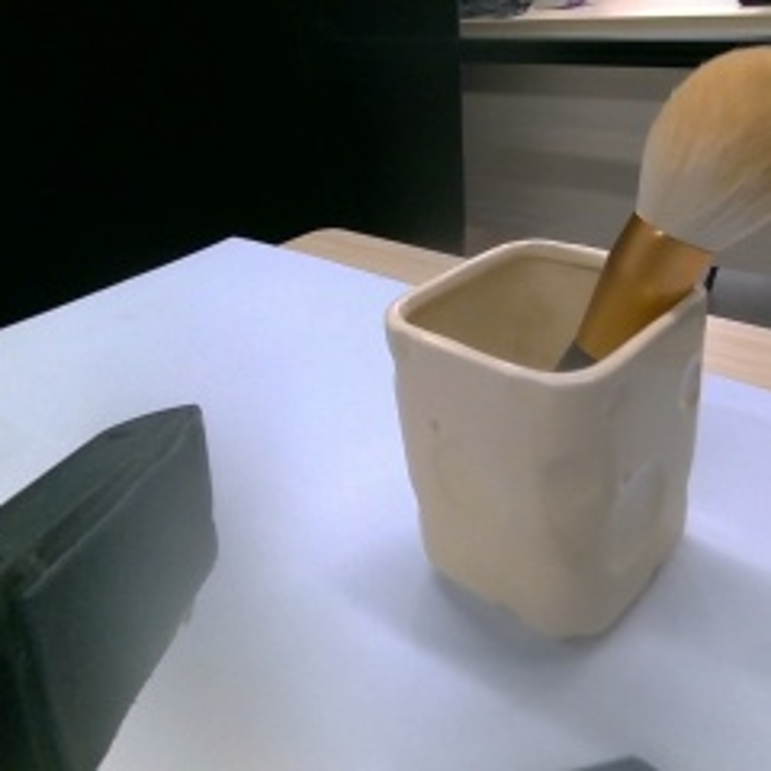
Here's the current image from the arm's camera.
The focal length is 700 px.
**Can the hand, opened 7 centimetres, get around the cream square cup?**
no

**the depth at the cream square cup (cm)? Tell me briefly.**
The depth is 18.8 centimetres.

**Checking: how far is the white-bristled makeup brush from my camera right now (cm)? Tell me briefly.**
Depth: 17.4 centimetres.

